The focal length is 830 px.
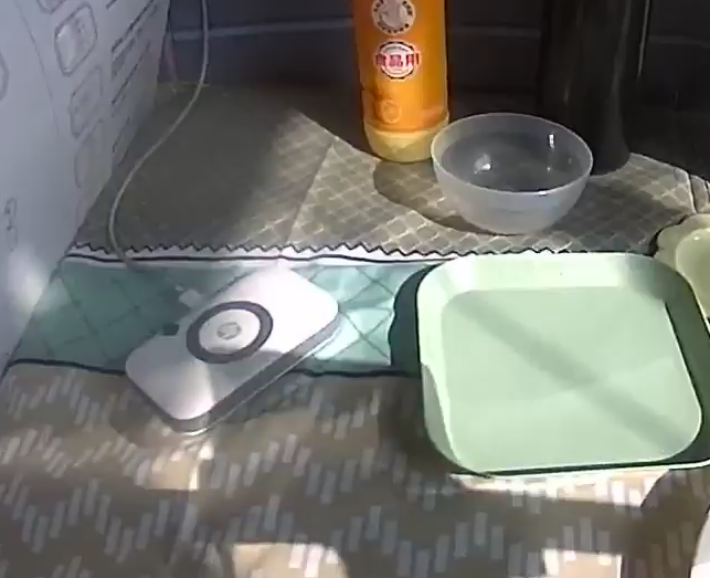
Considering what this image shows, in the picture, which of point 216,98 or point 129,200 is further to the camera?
point 216,98

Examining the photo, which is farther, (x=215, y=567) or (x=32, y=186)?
(x=32, y=186)

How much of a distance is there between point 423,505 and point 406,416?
49 millimetres

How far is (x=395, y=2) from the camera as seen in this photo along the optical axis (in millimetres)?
457

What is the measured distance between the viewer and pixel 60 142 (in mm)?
440

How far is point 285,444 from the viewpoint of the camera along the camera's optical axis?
0.363 meters

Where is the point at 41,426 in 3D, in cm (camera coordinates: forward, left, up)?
(38.8, 15.9, -6.4)

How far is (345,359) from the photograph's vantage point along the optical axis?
0.399 m

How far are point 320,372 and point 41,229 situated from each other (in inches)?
7.31

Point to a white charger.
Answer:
(232, 339)

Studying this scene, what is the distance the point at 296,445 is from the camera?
36.1cm

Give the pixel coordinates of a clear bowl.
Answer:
(511, 170)

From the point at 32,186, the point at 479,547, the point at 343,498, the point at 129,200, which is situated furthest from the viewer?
the point at 129,200

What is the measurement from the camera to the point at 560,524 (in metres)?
0.315

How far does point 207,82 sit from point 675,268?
1.237ft

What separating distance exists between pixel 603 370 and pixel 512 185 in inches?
5.98

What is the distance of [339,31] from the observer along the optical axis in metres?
0.581

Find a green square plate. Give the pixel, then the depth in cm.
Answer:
(565, 361), 38.4 cm

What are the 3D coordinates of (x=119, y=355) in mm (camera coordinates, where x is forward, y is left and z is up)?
(418, 124, -32)

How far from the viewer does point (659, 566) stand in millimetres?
294
